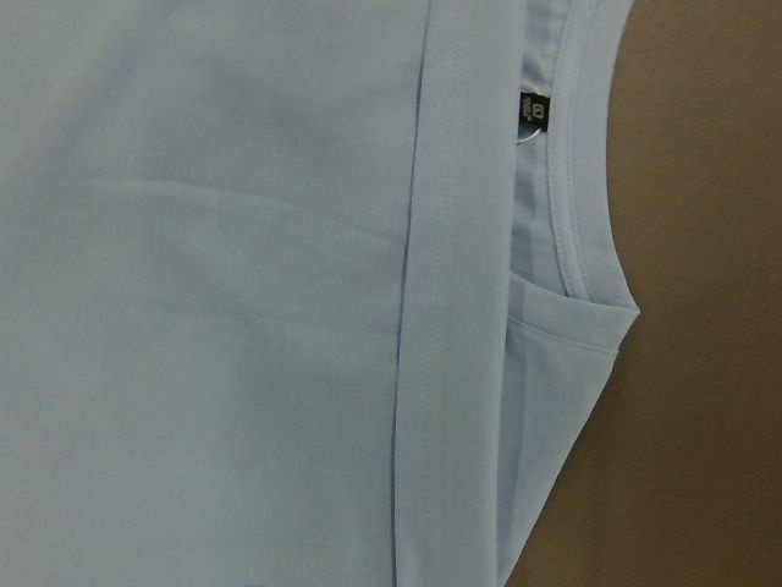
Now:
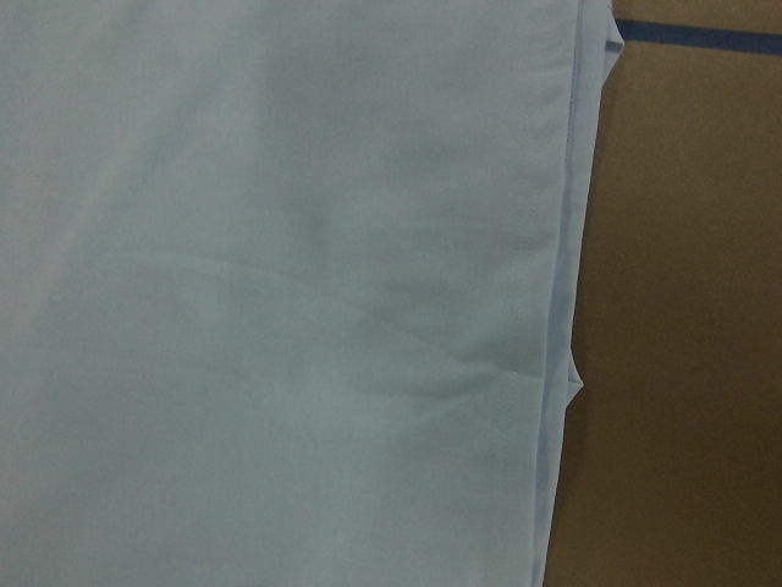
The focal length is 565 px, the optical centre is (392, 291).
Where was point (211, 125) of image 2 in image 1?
[199, 29]
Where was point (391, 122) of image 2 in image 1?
[416, 20]
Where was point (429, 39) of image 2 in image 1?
out of view
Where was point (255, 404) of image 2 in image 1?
[276, 350]
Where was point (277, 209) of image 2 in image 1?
[287, 122]
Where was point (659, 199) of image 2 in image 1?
[714, 93]
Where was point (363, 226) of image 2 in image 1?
[392, 137]
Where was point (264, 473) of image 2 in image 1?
[292, 432]
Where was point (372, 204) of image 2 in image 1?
[400, 111]
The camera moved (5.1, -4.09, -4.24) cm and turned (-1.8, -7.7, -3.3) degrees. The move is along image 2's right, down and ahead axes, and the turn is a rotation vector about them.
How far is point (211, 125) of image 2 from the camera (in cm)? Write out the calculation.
In image 1: (199, 29)
Lens distortion: small
With the camera's turn undone = (199, 29) rotated by (1.8, 7.7, 3.3) degrees = (294, 8)
Disparity in y = 8 - 125 = -117 px
Pixels from centre = 8 - 291 = -283 px
Depth = (focal length * move down - pixels from centre * move ahead) / disparity = (565 * (-4.09) - (-283) * (-4.24)) / (-117) = (-2310.85 - 1199.92) / (-117) = -3510.77 / (-117) = 30.0 cm
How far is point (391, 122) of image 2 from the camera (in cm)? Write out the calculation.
In image 1: (416, 20)
Lens distortion: small
With the camera's turn undone = (416, 20) rotated by (1.8, 7.7, 3.3) degrees = (511, -3)
Disparity in y = -3 - 122 = -125 px
Pixels from centre = -3 - 291 = -294 px
Depth = (focal length * move down - pixels from centre * move ahead) / disparity = (565 * (-4.09) - (-294) * (-4.24)) / (-125) = (-2310.85 - 1246.56) / (-125) = -3557.41 / (-125) = 28.5 cm
